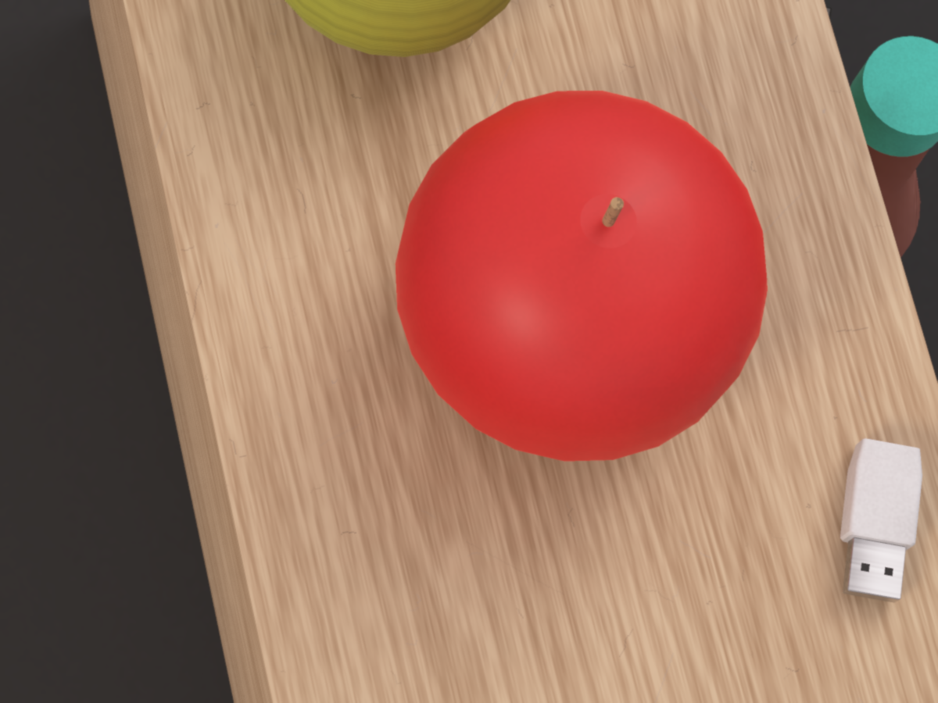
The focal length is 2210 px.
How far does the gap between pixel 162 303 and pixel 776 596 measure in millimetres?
264

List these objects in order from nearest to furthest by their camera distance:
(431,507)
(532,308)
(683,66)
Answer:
1. (532,308)
2. (431,507)
3. (683,66)

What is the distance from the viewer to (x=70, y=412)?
808 mm

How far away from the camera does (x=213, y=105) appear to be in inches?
19.80

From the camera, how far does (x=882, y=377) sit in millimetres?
502

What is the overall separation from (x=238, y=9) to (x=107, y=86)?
319 mm

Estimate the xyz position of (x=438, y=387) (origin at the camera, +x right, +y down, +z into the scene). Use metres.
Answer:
(-0.006, 0.007, 0.454)

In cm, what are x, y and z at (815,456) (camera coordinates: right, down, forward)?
(7.8, 2.4, 49.5)

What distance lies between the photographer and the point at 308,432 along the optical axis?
0.485m

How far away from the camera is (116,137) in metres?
0.838

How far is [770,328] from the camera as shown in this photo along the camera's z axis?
50.2cm

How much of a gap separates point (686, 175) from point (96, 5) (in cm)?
35.9

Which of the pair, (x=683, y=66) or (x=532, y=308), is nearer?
(x=532, y=308)

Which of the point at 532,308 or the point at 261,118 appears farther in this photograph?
the point at 261,118

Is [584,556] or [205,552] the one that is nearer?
[584,556]

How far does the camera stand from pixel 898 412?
1.640 ft

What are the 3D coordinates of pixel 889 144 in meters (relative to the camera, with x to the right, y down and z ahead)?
(0.120, -0.059, 0.629)

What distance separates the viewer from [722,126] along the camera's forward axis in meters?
0.514

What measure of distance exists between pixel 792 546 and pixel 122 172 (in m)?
0.416

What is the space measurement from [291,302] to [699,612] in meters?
0.113

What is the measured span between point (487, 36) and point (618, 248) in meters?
0.105

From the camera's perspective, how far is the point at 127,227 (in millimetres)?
829

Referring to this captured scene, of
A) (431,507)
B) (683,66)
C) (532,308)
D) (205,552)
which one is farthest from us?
(205,552)
